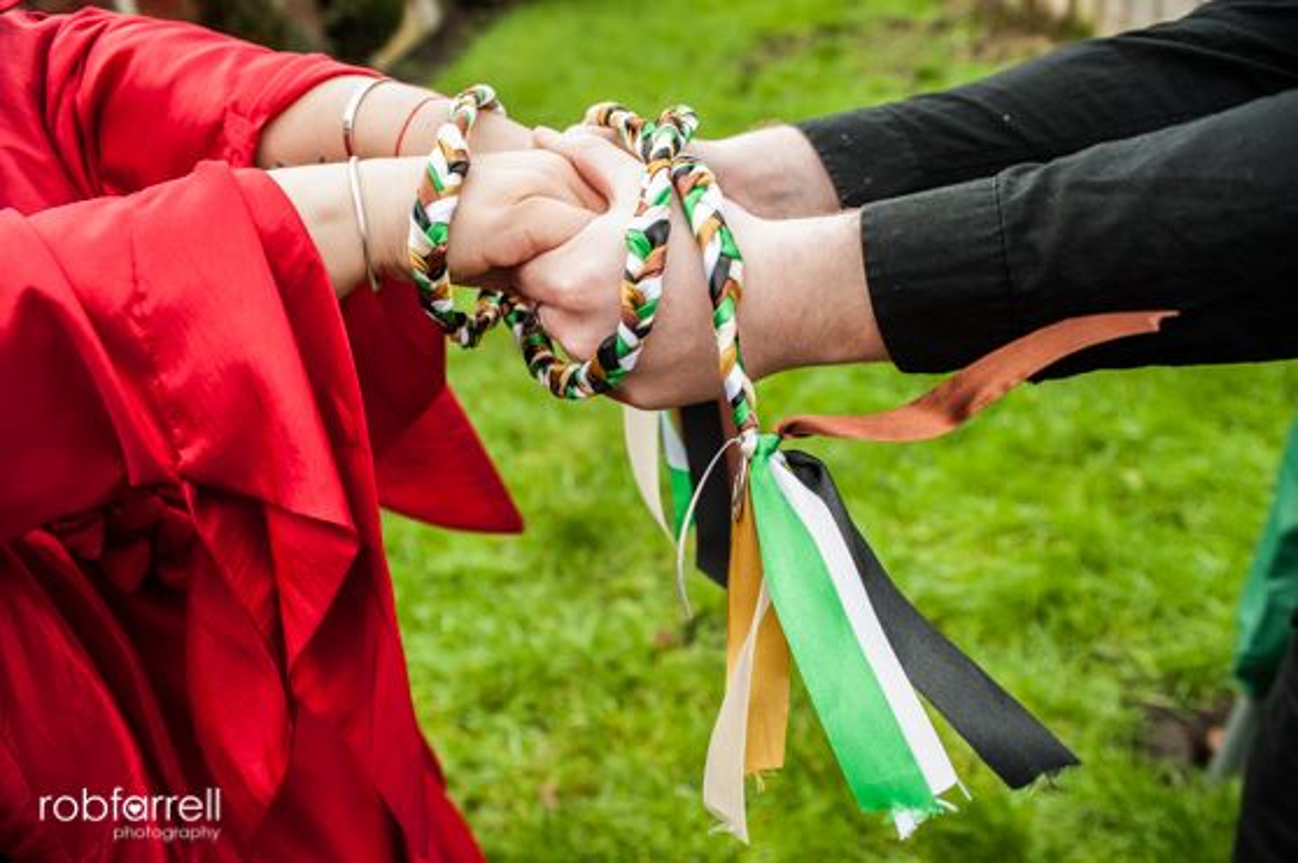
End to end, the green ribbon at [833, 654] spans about 203 mm.
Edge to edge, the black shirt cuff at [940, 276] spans 74 mm.
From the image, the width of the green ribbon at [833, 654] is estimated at 31 mm.
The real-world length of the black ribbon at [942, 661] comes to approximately 215 mm.
